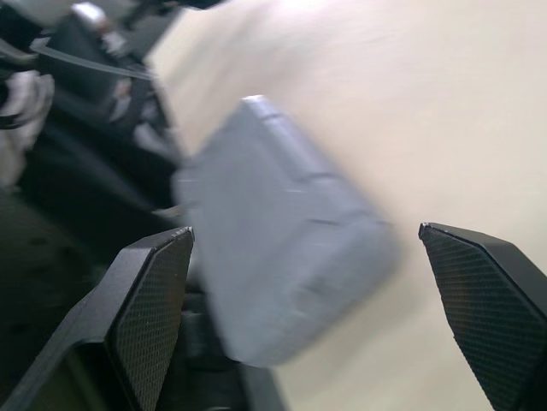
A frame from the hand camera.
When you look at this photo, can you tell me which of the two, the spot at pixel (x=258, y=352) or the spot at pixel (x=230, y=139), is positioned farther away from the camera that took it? spot at pixel (x=230, y=139)
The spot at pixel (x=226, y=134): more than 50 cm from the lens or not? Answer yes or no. No.
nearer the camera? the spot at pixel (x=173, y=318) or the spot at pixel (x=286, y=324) spot at pixel (x=173, y=318)
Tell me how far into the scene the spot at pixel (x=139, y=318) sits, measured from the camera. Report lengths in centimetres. 6.3
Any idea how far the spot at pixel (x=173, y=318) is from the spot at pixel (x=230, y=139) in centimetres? 19.2
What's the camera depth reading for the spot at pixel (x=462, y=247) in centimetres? 7.8
